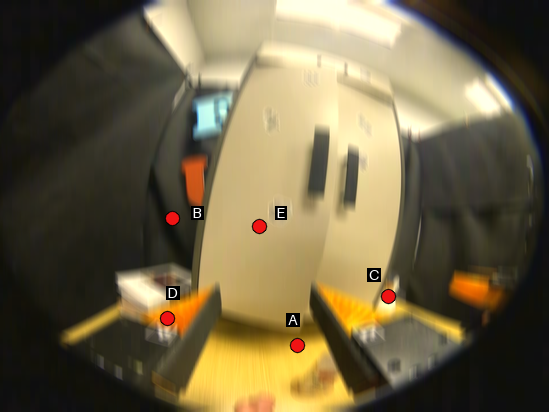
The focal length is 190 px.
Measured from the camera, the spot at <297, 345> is 14.9 in away.
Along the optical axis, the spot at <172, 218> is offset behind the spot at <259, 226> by 21.6 in.
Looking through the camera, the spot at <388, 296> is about 22.2 in away.
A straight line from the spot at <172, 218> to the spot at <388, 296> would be 44.2 in long.
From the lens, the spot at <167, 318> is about 3.2 in away.
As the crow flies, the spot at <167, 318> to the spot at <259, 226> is 10.4 in.
